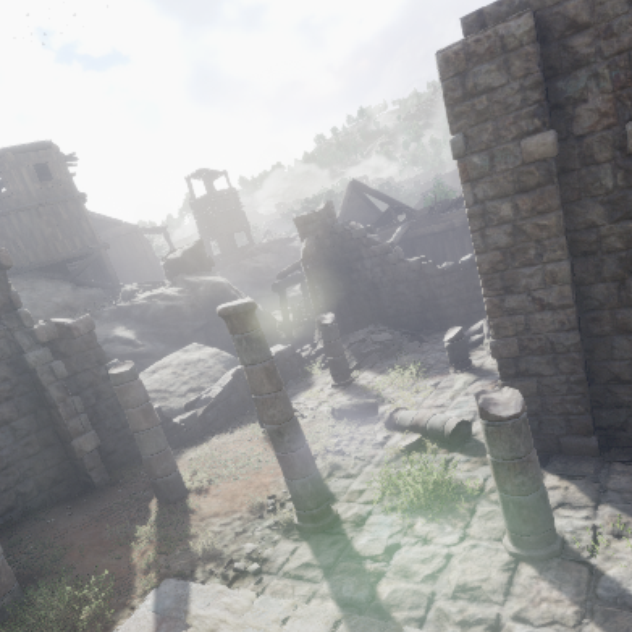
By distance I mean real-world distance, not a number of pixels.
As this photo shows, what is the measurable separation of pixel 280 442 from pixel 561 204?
5.41 metres

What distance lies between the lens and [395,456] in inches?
401

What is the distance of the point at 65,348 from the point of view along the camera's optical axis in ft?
38.3

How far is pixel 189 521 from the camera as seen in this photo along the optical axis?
366 inches

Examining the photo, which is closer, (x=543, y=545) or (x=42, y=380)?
(x=543, y=545)

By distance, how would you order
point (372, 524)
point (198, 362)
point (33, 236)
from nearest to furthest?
point (372, 524)
point (198, 362)
point (33, 236)

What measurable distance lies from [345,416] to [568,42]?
8.74m

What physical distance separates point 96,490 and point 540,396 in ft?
31.3

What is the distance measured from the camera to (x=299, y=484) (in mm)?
8118

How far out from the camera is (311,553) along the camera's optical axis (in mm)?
7708

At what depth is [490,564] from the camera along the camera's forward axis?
6.41 metres

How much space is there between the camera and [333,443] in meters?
11.3

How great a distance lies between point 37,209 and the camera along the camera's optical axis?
27.8 meters

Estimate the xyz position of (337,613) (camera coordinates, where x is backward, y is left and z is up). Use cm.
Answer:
(-578, -25, -352)

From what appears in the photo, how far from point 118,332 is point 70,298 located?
19.6 feet

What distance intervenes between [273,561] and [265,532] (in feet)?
2.70

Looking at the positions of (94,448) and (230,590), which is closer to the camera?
(230,590)

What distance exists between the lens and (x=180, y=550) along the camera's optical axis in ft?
27.3

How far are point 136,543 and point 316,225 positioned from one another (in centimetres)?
1469

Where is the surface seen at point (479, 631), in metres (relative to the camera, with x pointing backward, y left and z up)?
(-5.44, -1.81, -3.51)

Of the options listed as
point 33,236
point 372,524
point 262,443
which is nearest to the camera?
point 372,524

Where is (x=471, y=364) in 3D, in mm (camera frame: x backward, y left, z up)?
(-14108, -4235, -1386)
